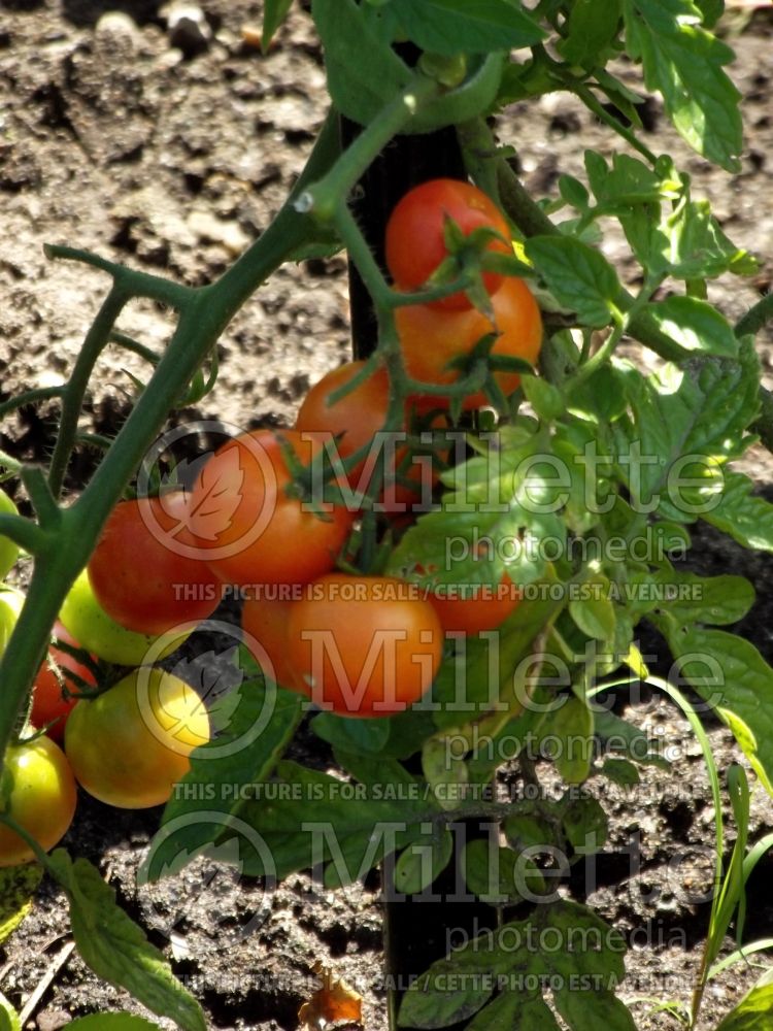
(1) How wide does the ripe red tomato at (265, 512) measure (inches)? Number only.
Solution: 1.4
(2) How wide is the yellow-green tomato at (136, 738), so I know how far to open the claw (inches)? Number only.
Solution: 1.6
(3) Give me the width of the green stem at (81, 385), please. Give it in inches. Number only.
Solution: 0.2
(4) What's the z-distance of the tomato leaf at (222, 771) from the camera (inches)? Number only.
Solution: 19.6
